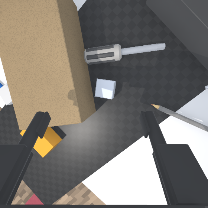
Q: If the gripper were to line up with the block near (105,88), would it shift left or right?
A: Right.
Q: Robot, how far are your fingertips from the box near (45,61)?
A: 8.9cm.
Q: How much further along its pointing direction must the tool tip go to reach the level of the pen near (181,117)?
A: 4.1cm.
Q: How far do the arm's fingertips sit from the screwdriver near (116,52)?
A: 10.2cm.
Q: teleop check: sideways distance from claw to the pen near (181,117)?
A: Right 12.4cm.
